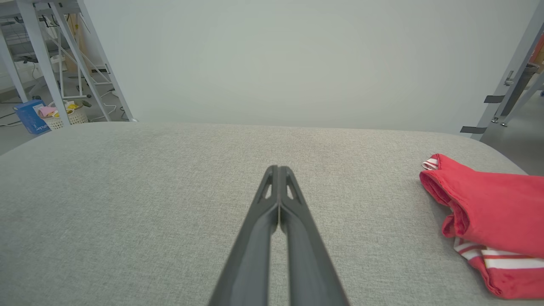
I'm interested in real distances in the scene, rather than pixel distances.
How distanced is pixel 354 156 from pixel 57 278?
410 mm

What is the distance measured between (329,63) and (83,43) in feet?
10.338

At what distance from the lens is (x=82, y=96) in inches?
82.14

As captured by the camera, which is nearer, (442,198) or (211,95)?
(442,198)

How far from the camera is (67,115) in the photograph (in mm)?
1099

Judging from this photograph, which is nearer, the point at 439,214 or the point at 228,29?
the point at 439,214

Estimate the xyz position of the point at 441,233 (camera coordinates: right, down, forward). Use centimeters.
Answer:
(18.8, 8.9, 22.5)

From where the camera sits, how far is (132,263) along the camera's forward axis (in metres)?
0.213

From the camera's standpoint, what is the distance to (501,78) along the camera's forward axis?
49.6 centimetres

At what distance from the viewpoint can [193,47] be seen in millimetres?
613

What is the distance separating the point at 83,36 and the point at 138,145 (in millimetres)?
3032

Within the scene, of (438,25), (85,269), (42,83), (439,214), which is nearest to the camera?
(85,269)

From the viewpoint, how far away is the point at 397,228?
0.232 meters

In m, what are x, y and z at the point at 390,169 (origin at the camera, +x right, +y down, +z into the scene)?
(0.182, 0.026, 0.317)

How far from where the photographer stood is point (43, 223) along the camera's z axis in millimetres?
258

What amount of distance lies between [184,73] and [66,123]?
0.981m

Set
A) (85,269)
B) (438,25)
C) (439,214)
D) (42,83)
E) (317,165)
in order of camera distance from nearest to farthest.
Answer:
1. (85,269)
2. (439,214)
3. (317,165)
4. (438,25)
5. (42,83)

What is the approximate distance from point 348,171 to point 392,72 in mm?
388

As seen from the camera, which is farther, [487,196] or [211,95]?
[211,95]

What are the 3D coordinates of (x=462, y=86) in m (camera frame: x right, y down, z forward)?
(0.499, -0.173, 0.527)

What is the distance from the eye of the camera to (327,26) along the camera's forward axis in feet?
1.690

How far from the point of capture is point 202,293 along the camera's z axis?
0.618 ft

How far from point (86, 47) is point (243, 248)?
3.622 m
